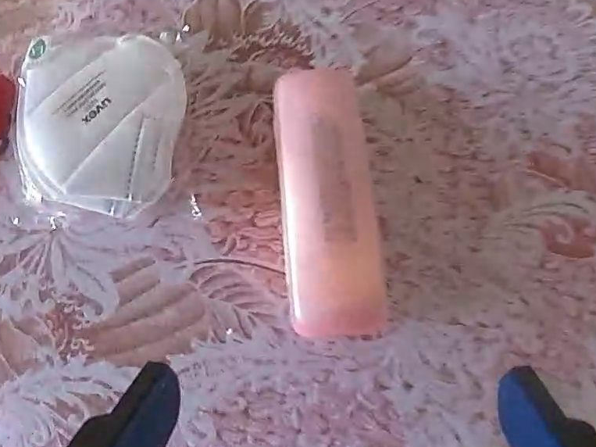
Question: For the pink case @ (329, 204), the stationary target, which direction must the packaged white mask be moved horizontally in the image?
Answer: right

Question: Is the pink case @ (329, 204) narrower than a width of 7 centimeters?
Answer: yes

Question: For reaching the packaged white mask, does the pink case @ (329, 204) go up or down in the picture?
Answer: up

